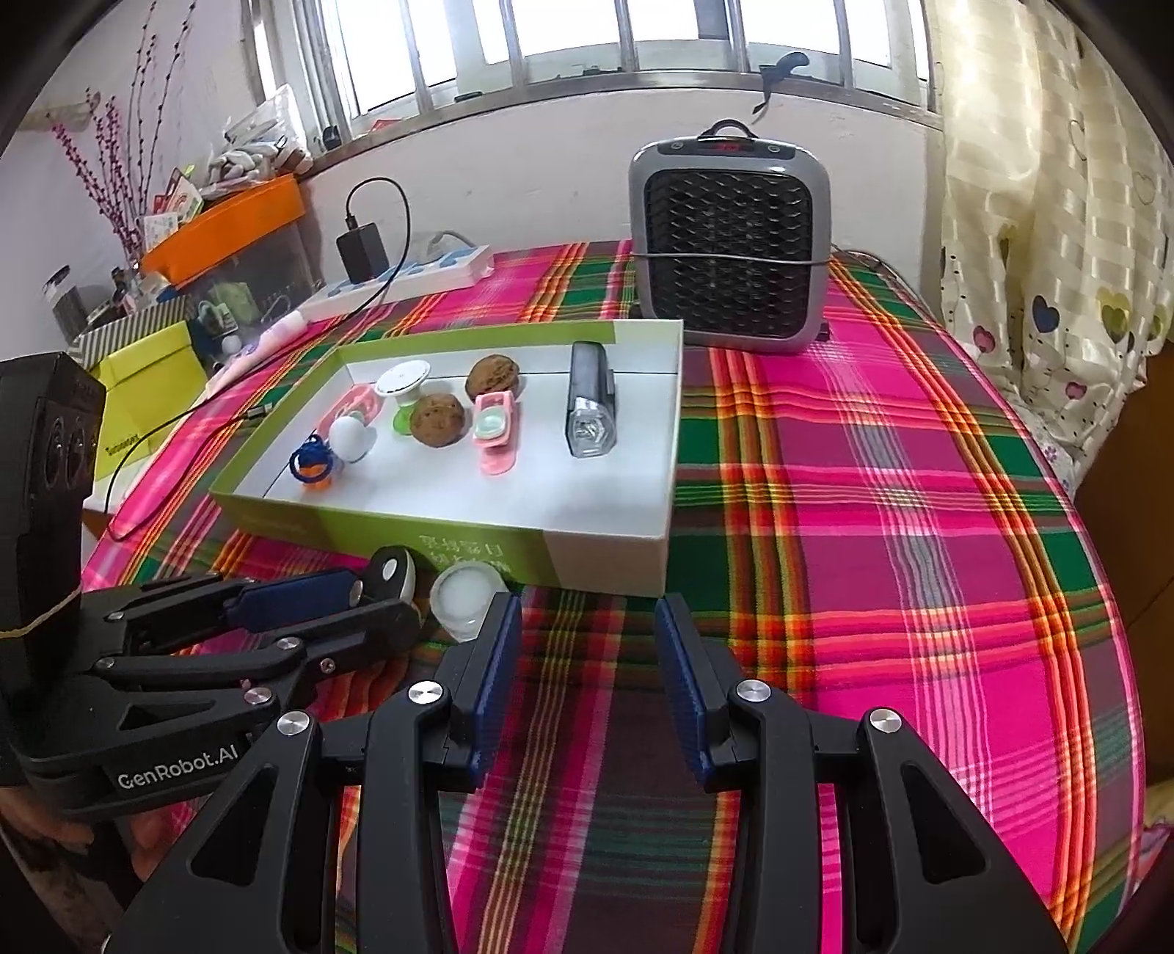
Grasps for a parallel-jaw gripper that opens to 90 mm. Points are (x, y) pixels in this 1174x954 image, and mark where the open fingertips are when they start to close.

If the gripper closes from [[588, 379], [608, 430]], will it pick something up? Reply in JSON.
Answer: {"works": false, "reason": "too_narrow"}

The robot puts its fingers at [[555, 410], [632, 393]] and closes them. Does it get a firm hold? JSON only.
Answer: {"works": true}

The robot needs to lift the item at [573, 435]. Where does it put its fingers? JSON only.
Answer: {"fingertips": [[555, 409], [638, 405]]}

